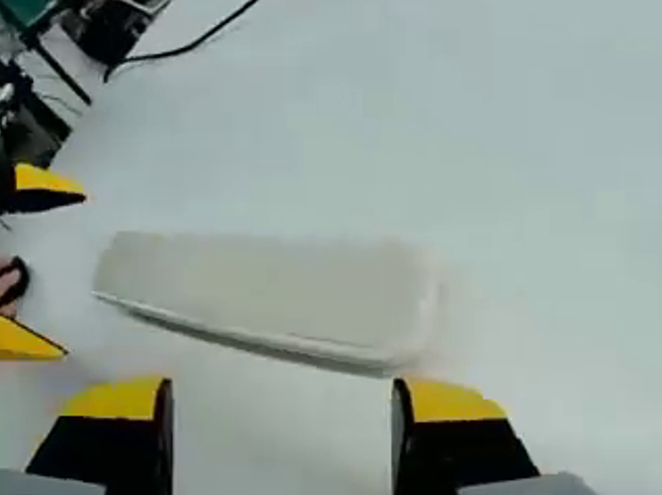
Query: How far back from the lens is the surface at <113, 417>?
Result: 8.4 cm
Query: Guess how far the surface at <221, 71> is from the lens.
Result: 43.7 cm
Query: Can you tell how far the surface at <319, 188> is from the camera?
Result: 28.2 cm
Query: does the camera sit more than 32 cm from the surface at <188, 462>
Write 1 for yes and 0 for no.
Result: 0
